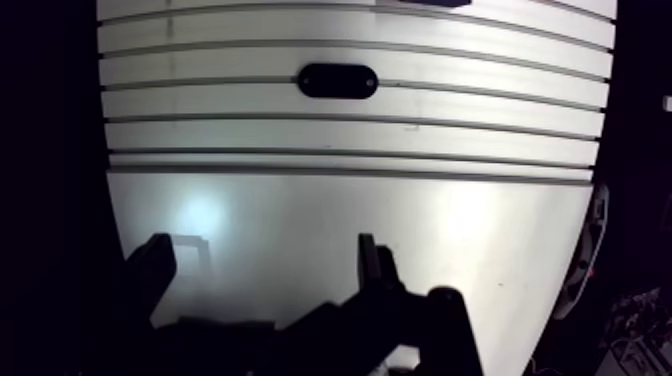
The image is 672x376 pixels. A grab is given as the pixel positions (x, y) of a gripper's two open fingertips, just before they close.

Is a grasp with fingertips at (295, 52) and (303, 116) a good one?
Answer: No

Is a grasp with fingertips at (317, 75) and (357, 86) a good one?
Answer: No

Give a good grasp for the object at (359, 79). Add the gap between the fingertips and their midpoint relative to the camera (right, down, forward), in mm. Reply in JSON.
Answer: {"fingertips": [[337, 57], [337, 106]], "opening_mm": 66, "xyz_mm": [8, -152, 487]}

